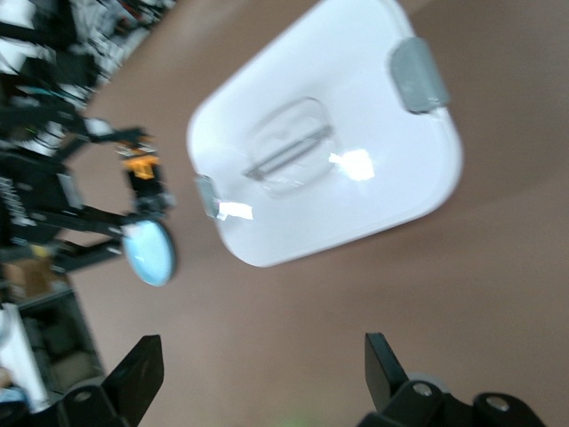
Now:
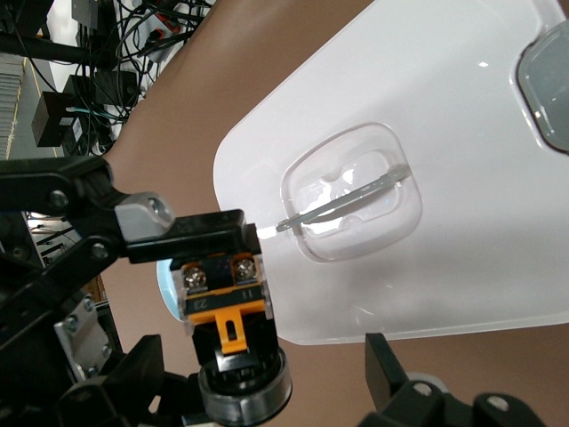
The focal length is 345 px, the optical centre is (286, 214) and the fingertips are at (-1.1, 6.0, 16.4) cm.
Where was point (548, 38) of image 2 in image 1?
[404, 47]
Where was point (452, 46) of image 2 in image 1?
[353, 47]
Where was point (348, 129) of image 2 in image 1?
[291, 101]
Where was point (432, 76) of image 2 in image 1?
[343, 66]
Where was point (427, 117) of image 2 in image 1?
[341, 93]
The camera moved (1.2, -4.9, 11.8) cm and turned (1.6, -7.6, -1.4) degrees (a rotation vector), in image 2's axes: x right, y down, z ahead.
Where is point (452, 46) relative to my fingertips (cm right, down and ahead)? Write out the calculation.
In image 1: (353, 47)
Lens distortion: small
Without the rotation = (353, 47) rotated by (-1.6, 7.6, 1.4) degrees = (405, 55)
Disparity in x = 405 − 452 = -47 px
Pixels from centre = 405 − 286 = 119 px
Depth = (focal length × move right − pixels from centre × move ahead) / disparity = (345 × 1.2 − 119 × 11.8) / (-47) = (414 − 1404.2) / (-47) = -990.2 / (-47) = 21.1 cm
Right of the camera ≈ 10.2 cm
Down from the camera ≈ -10.4 cm
From the fingertips = (right, down, depth) − fingertips = (10.2, -10.4, 21.1) − (-1.1, 6.0, 16.4) = (11.3, -16.4, 4.7) cm
Between the fingers? no
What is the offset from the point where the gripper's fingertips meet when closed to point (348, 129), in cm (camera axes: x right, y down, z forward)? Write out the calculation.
In image 1: (291, 101)
Lens distortion: small
Without the rotation = (291, 101) rotated by (-1.6, 7.6, 1.4) degrees = (340, 111)
Disparity in y = 111 − 129 = -18 px
Pixels from centre = 111 − 214 = -103 px
Depth = (focal length × move down − pixels from centre × move ahead) / disparity = (345 × (-4.9) − (-103) × 11.8) / (-18) = (-1690.5 − (-1215.4)) / (-18) = -475.1 / (-18) = 26.4 cm
Right of the camera = (x − centre x) × depth / focal length = (348 − 286) × 26.4 / 345 = 4.7 cm
Down from the camera = (y − centre y) × depth / focal length = (129 − 214) × 26.4 / 345 = -6.5 cm
From the fingertips = (right, down, depth) − fingertips = (4.7, -6.5, 26.4) − (-1.1, 6.0, 16.4) = (5.8, -12.5, 10.0) cm
Between the fingers? no
